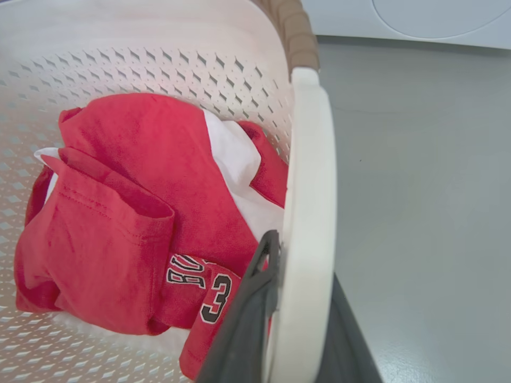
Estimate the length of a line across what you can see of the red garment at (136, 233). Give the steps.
Actual span ≈ 15.2 cm
Edge pixels: (99, 326), (189, 104)
Apparent span = sqrt((189 - 99)^2 + (326 - 104)^2) = 240 px
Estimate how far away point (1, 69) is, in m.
0.163
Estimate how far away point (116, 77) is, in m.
0.175
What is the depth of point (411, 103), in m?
0.218
